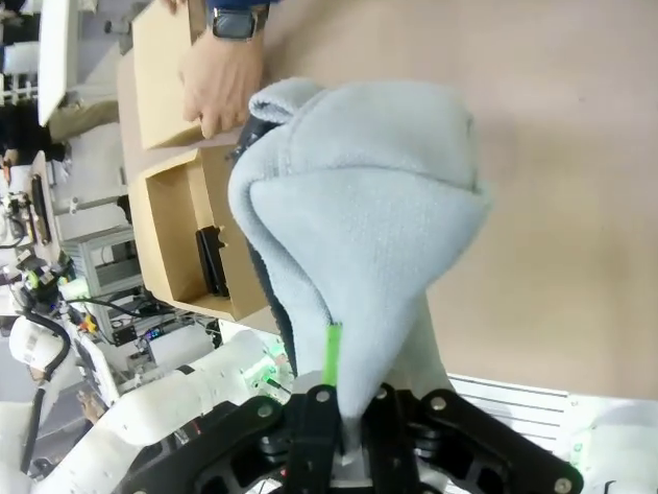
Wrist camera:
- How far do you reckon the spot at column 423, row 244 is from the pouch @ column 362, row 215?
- 0.6 inches
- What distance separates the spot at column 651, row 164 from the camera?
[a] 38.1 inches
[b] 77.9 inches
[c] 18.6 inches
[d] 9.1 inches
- d
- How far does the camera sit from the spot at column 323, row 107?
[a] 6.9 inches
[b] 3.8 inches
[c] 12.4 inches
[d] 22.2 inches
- b
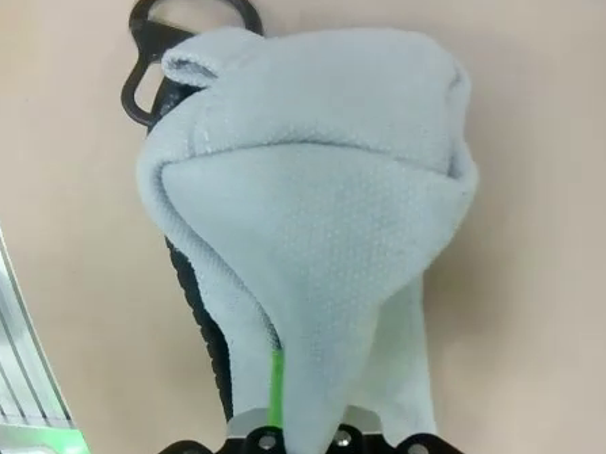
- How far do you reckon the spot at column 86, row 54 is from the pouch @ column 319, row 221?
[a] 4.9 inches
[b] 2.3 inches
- a
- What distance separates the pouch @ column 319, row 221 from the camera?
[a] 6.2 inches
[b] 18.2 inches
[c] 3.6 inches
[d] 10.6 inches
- c
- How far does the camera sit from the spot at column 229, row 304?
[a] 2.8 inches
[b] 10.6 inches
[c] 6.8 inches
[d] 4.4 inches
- d
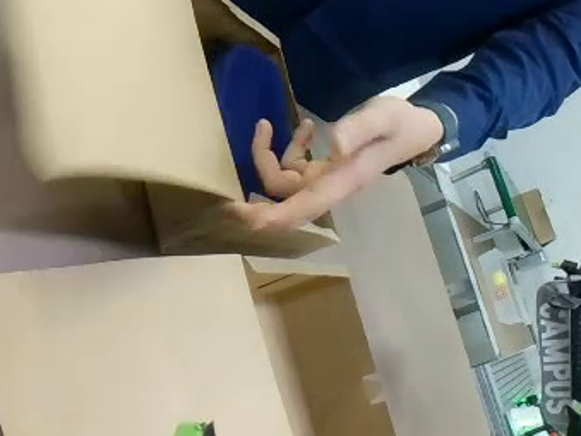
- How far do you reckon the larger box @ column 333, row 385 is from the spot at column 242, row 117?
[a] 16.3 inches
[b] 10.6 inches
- b
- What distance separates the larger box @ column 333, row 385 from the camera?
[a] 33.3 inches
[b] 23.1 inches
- b
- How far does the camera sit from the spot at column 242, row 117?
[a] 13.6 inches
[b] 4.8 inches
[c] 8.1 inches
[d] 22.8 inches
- d
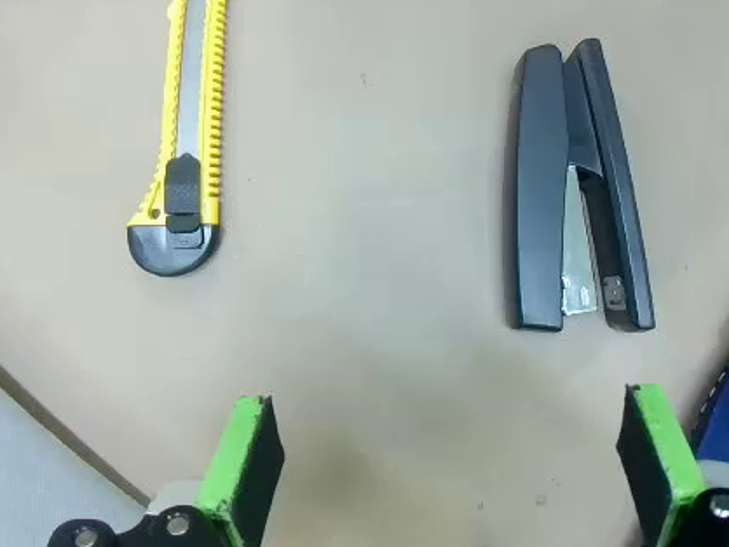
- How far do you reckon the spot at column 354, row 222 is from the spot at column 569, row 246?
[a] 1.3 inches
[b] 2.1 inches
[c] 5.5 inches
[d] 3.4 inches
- d
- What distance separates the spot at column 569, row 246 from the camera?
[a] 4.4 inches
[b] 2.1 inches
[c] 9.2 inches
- c
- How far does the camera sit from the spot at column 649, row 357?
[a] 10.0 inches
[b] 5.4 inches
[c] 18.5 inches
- a
